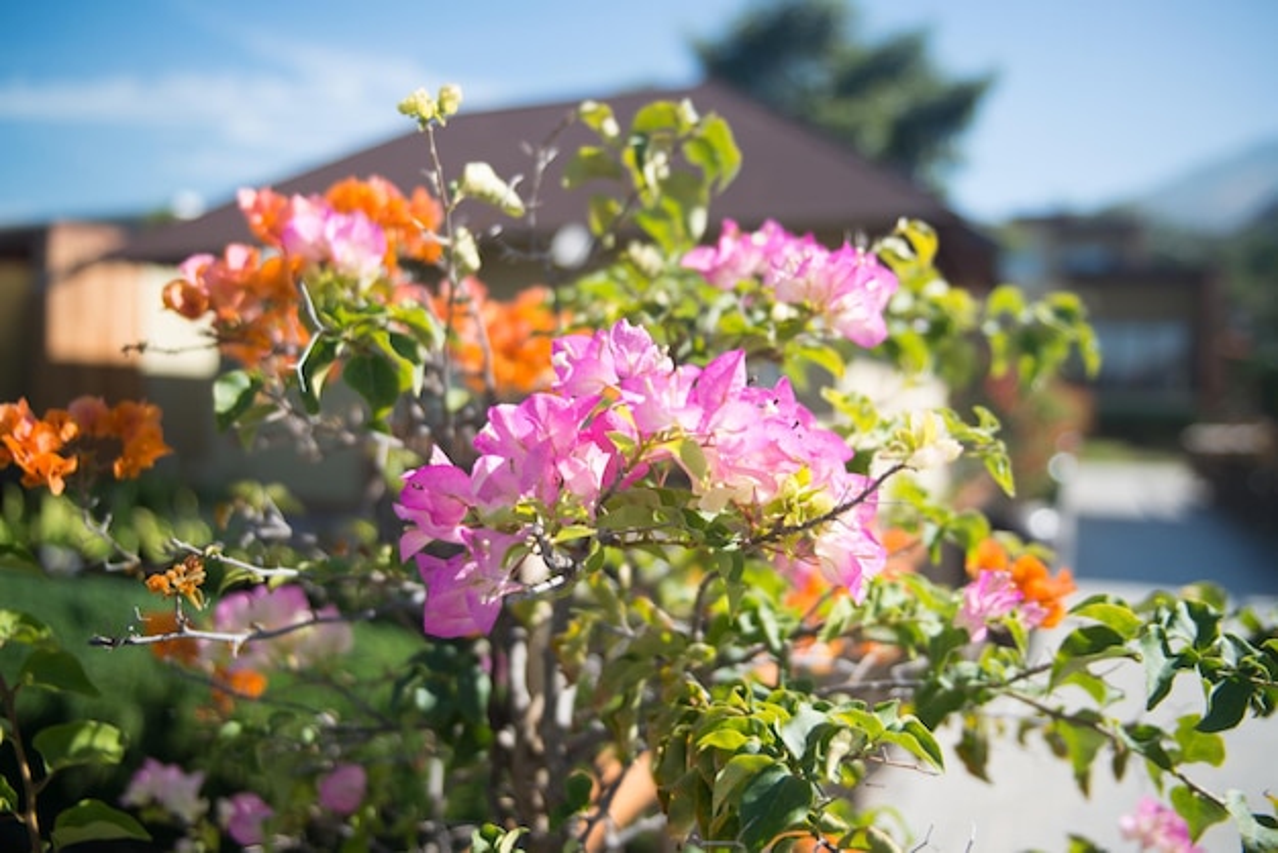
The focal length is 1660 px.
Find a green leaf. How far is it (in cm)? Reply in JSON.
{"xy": [78, 743], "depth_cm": 90.9}
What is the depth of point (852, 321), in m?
0.928
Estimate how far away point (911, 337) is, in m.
1.141
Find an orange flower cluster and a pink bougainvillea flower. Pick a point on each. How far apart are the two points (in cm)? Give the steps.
Orange flower cluster: at (272, 278), depth ≈ 95.1 cm
Pink bougainvillea flower: at (654, 437), depth ≈ 74.6 cm
Offset across the image ≈ 23.5 cm
Depth offset = 95.1 - 74.6 = 20.5 cm
Total distance = √(offset across the image² + depth offset²) = √(23.5² + 20.5²) = 31.2 cm
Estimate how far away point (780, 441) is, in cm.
74.8
